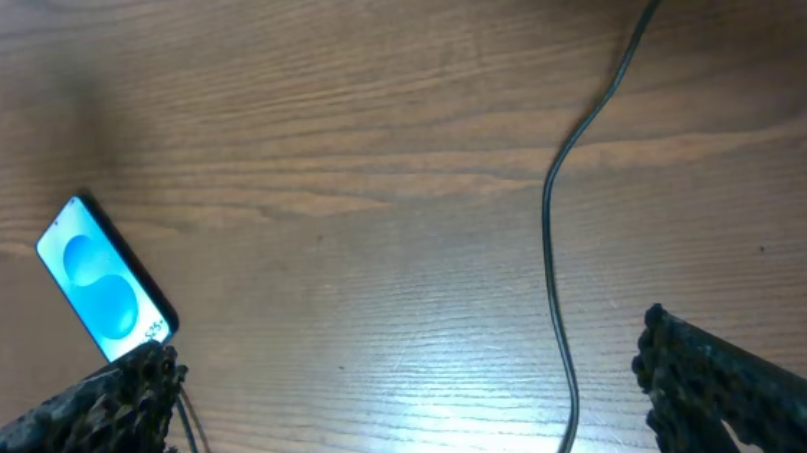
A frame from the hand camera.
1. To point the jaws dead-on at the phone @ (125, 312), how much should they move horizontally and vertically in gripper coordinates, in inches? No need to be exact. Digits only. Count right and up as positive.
(-9, -7)
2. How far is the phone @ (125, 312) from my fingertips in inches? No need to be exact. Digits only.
14
